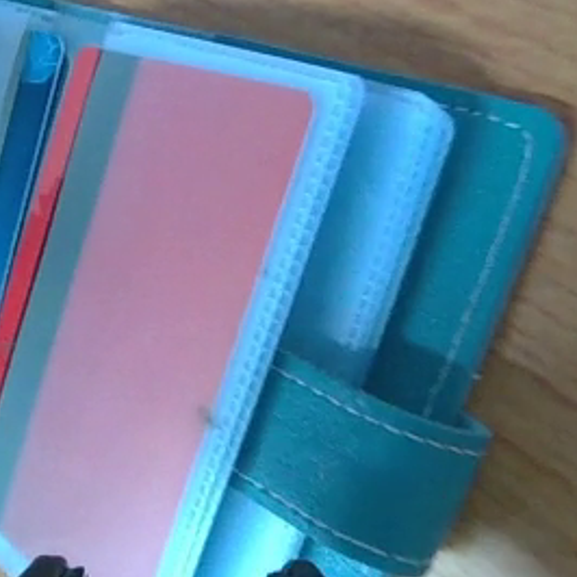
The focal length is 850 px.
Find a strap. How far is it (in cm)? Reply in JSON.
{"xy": [358, 471], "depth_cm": 11.0}
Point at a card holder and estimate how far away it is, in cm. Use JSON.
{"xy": [137, 287], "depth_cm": 13.2}
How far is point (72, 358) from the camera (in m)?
0.141
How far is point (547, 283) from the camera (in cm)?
11.2
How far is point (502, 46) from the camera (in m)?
0.117
